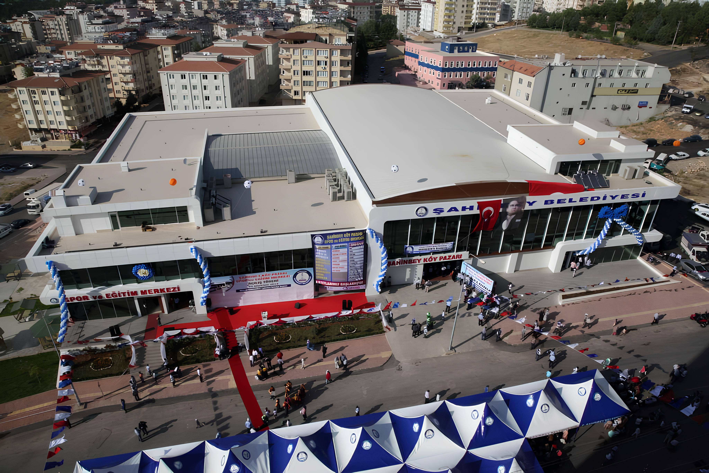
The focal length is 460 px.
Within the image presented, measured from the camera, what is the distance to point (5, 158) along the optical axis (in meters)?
76.2

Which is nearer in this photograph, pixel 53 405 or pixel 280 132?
pixel 53 405

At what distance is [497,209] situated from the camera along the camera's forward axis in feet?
127

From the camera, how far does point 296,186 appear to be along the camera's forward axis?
44.9 metres

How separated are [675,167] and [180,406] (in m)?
71.6

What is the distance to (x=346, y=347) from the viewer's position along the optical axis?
1366 inches

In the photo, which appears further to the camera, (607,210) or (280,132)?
(280,132)

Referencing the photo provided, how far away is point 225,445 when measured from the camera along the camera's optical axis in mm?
23469

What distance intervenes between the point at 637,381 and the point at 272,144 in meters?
40.2

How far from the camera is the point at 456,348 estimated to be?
34688mm

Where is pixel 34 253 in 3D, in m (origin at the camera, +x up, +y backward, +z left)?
(-1.23, -32.50, 22.76)

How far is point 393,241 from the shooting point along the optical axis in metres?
38.7

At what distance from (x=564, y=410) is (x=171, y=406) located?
79.6 feet

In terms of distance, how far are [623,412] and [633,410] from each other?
3.33 metres

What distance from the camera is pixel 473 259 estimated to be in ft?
135

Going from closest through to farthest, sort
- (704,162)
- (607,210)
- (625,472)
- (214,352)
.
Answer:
(625,472) < (214,352) < (607,210) < (704,162)

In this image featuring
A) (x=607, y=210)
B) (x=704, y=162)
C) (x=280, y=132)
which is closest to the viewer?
(x=607, y=210)

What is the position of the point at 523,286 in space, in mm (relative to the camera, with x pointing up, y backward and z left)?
(-4509, -41094, -15177)

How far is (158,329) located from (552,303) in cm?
3249

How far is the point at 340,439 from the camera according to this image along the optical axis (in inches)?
950

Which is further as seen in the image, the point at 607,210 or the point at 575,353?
the point at 607,210

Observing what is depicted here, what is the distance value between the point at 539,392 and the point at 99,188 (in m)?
36.1

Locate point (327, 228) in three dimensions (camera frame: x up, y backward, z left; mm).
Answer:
(658, -37312, 2227)
